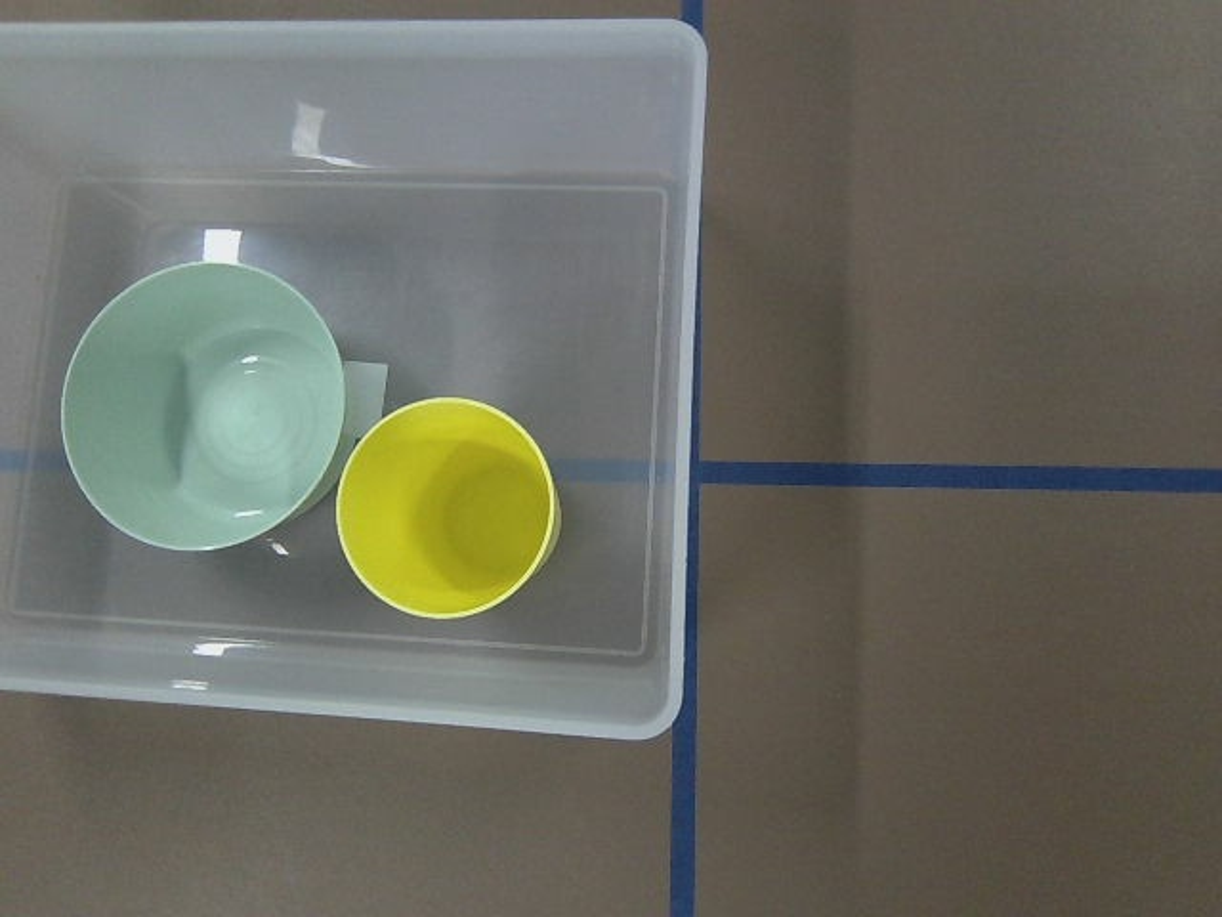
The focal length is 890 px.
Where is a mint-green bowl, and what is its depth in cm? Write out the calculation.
Position in the image: (205, 381)
Opposite edges: (203, 264), (203, 549)
Apparent span = 549 - 264 = 285 px
Physical span ~ 11.7 cm
Depth = focal length * physical span / apparent span = 890 * 11.7 / 285 = 36.5 cm
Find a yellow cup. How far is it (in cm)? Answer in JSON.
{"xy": [447, 507], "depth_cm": 37.8}
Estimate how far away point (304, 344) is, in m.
0.397
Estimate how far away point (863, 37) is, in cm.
39.7
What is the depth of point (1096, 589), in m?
0.360
